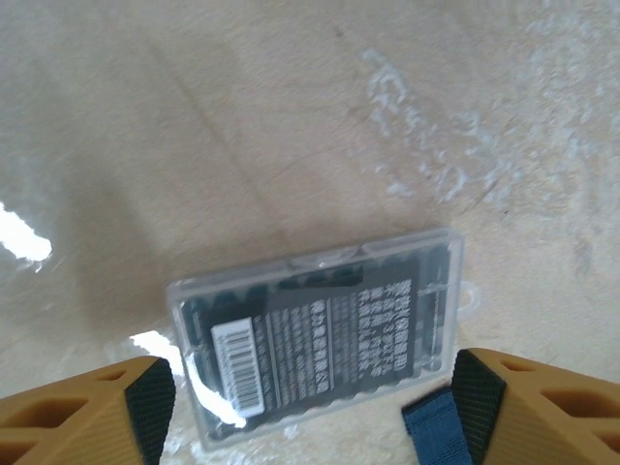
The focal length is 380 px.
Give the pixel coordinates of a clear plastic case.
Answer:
(320, 334)

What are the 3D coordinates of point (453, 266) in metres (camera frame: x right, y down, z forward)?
(0.052, 0.013, 0.131)

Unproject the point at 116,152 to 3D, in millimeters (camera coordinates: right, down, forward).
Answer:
(-45, -18, 88)

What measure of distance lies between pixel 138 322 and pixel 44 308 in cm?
2.3

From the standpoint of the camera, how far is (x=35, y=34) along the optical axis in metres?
0.077

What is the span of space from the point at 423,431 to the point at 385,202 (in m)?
0.105

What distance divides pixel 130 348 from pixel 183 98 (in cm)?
7.0

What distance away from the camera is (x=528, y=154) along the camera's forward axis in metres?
0.127

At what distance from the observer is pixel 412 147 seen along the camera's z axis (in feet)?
0.369

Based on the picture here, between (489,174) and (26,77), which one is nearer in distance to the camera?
(26,77)

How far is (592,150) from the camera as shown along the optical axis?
0.136 metres

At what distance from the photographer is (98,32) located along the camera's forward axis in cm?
8.0

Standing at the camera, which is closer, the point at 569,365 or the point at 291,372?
the point at 291,372

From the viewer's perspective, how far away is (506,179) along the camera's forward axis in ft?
0.420

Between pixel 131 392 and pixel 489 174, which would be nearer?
pixel 131 392

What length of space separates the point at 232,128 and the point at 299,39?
2.8cm

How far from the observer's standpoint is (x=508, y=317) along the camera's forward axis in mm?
153

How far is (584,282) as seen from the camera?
0.161m
